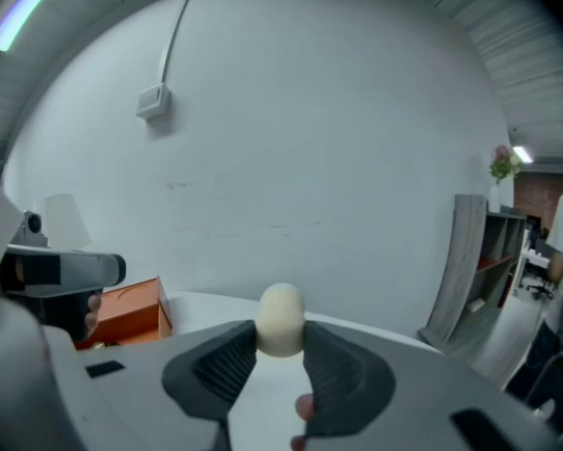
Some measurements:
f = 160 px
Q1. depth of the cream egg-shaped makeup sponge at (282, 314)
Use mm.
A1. It's roughly 98 mm from the lens.

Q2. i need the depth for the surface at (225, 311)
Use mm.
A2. 328 mm, roughly.

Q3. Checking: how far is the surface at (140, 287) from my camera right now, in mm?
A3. It's 302 mm away.

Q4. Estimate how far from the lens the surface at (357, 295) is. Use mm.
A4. I'd say 446 mm.

